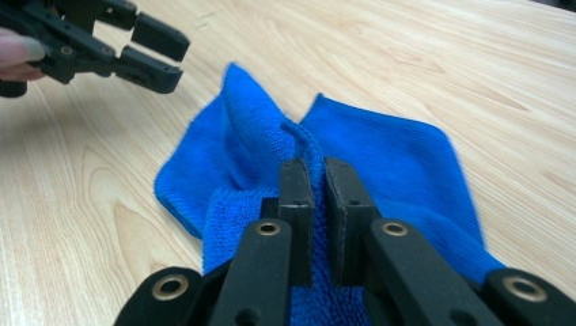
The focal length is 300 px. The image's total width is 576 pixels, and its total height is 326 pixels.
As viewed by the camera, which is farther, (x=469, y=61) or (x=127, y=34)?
(x=127, y=34)

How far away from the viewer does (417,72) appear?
0.269 metres

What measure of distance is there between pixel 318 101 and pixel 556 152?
0.171 meters

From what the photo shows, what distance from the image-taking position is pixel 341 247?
7.5cm

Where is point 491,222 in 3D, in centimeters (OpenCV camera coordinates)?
(12.1, 3.5, 17.4)

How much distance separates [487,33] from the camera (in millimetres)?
303

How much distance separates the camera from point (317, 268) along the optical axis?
0.086m

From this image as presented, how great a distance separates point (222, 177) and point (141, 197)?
0.195ft

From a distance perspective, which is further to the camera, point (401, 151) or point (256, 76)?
point (256, 76)

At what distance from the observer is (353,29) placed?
1.067 feet

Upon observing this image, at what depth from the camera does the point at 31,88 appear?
0.295m

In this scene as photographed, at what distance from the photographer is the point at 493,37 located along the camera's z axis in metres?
0.298

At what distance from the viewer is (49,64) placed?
18.6cm

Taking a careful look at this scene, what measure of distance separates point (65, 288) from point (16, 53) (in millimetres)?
140

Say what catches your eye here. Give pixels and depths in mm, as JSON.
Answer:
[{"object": "blue cloth", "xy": [381, 146], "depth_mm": 202}]

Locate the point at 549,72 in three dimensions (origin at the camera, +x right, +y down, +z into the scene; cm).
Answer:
(23.0, -7.9, 25.7)

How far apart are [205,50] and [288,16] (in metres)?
0.111
